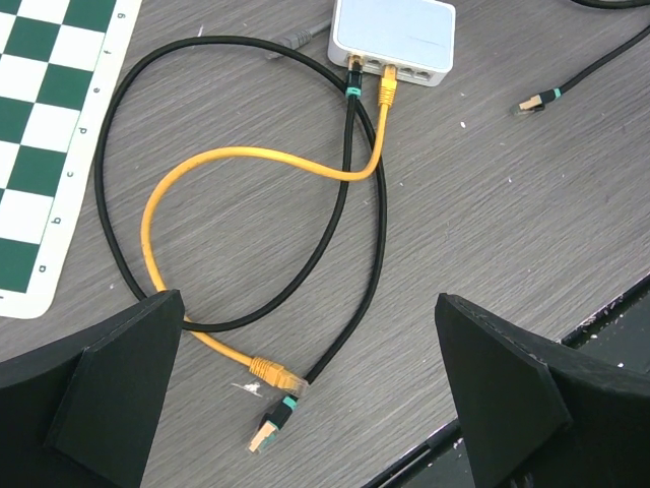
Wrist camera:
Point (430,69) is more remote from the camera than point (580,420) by 293 millimetres.
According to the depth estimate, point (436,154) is 372 millimetres from the camera.
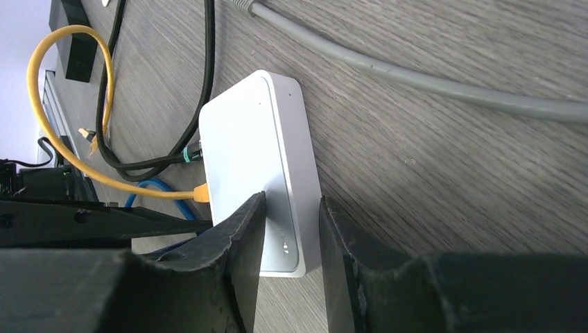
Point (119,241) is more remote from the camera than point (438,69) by 82 millimetres.
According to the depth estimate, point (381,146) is 133 millimetres from the camera.
